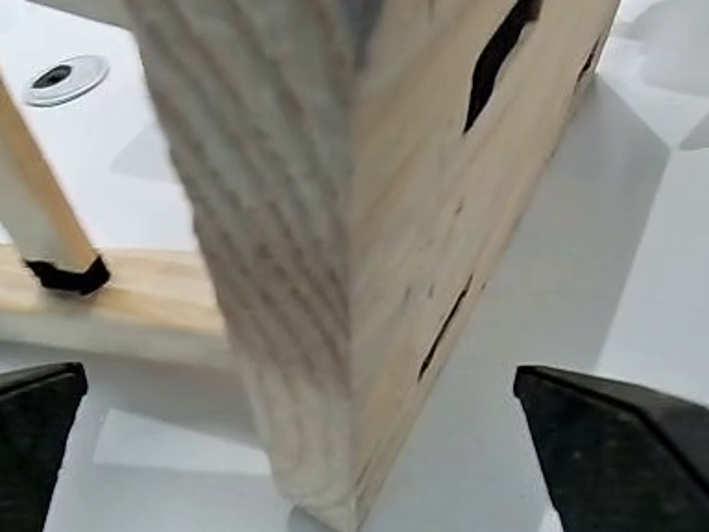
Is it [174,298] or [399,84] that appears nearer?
[399,84]

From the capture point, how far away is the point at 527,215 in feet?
0.72

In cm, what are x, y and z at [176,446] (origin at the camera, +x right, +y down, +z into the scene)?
(-5.6, 5.7, 16.6)

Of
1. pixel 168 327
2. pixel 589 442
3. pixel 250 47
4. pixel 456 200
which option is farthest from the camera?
pixel 168 327

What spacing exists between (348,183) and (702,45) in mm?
280

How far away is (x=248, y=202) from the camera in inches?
2.73

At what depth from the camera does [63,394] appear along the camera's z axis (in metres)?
0.08

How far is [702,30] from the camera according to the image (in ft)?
0.95

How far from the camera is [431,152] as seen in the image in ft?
0.28

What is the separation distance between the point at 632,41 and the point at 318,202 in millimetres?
278

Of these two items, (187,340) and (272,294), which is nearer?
(272,294)

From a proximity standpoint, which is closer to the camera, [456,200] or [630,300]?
[456,200]

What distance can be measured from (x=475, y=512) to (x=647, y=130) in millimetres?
176

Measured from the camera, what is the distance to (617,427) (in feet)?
0.24

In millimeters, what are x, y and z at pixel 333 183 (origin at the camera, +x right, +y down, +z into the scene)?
(-2, -9, 62)

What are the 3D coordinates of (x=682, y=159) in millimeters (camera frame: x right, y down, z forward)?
(120, -38, 230)

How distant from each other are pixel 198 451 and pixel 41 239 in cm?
8.3

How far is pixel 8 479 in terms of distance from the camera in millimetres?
68

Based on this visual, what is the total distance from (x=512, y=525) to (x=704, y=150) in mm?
167

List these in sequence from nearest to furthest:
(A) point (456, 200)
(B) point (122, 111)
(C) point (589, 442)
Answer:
(C) point (589, 442)
(A) point (456, 200)
(B) point (122, 111)

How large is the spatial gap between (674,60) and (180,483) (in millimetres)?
271

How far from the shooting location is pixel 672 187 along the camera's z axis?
0.22 m

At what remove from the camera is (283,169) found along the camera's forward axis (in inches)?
2.51
